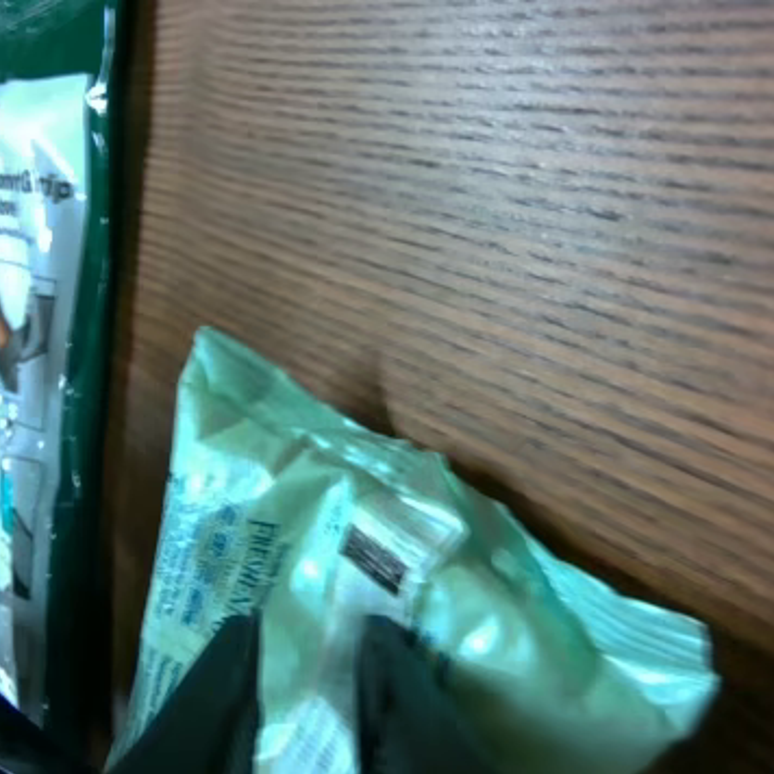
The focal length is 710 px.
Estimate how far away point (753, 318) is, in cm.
7.5
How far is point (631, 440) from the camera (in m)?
0.085
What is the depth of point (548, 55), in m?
0.089
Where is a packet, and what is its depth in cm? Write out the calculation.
Pixel: (329, 529)
Edge pixels: (159, 543), (706, 644)
Size in the image = √((706 - 159)² + (644 - 543)²) = 556 px
Actual size ≈ 8.2 cm
Depth = focal length × actual size / size in the image = 710 × 8.2 / 556 = 10.5 cm
